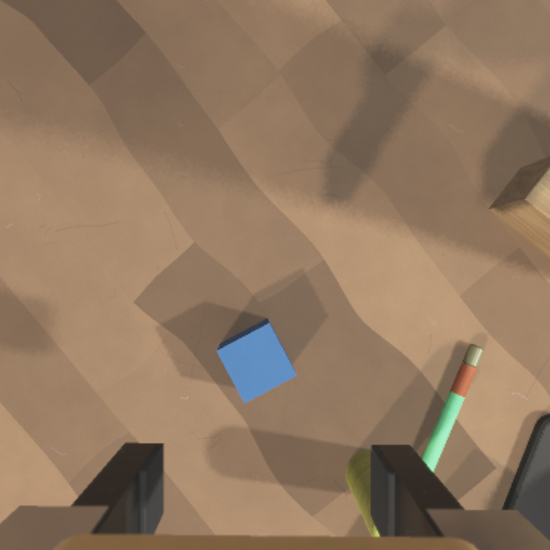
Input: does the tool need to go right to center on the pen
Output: Yes
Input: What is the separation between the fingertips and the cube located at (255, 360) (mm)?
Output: 93 mm
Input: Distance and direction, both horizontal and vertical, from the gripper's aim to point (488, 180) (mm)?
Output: Right 123 mm, up 118 mm
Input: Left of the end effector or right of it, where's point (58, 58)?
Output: Left
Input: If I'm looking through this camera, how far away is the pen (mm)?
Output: 274 mm
